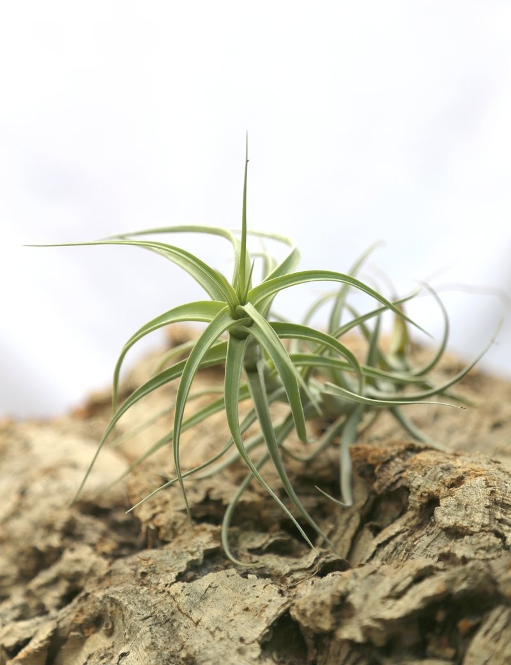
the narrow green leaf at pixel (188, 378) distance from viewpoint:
24.2 cm
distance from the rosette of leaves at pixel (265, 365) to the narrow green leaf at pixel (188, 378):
5.1 cm
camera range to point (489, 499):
24.1 cm
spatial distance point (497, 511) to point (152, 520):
12.2 cm
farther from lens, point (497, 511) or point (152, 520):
point (152, 520)
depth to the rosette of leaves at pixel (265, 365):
28.6 cm
